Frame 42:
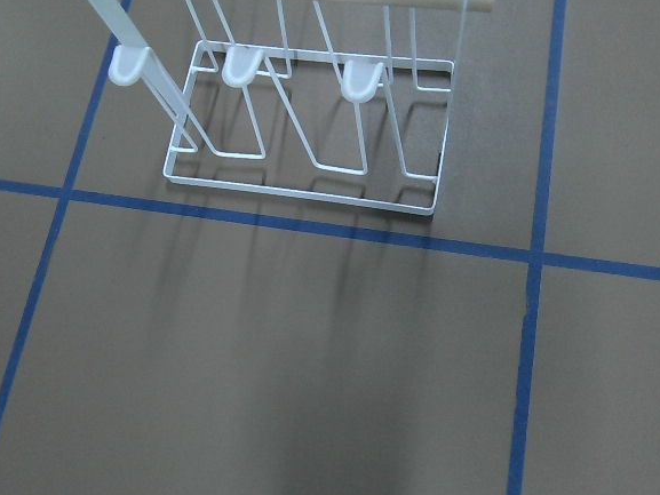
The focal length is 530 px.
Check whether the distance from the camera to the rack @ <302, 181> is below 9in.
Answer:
No.
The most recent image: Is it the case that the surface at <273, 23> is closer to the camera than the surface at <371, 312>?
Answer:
No.
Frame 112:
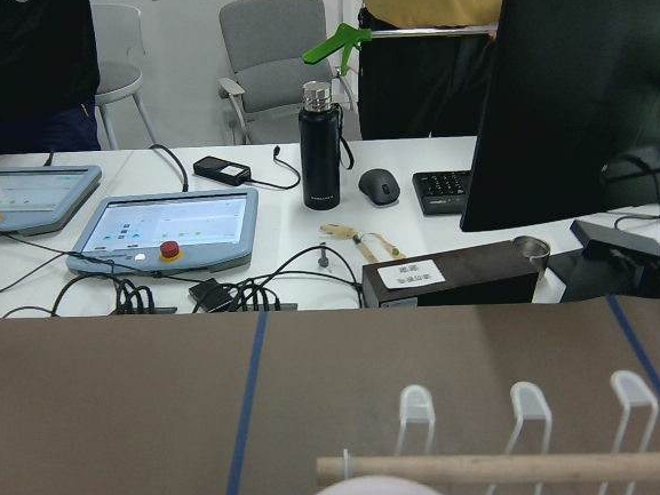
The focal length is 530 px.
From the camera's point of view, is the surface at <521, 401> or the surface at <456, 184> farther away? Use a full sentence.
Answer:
Checking the surface at <456, 184> against the surface at <521, 401>, the farther from the camera turns out to be the surface at <456, 184>.
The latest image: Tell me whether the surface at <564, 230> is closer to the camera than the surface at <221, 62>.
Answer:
Yes.
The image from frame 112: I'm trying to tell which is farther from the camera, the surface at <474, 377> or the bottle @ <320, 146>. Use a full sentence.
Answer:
Of the two, the surface at <474, 377> and the bottle @ <320, 146>, the farther is the bottle @ <320, 146>.
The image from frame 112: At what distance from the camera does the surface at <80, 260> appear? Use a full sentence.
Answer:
From the lens, the surface at <80, 260> is about 33.2in away.
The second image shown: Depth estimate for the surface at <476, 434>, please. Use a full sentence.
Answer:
The camera sees the surface at <476, 434> at a depth of 18.7in.
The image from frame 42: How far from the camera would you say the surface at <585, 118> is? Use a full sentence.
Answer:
The camera is separated from the surface at <585, 118> by 16.7in.
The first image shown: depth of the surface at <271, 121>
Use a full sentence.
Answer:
The distance from the camera to the surface at <271, 121> is 18.1in.
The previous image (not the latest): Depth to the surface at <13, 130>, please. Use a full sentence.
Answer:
From the lens, the surface at <13, 130> is about 19.4in away.
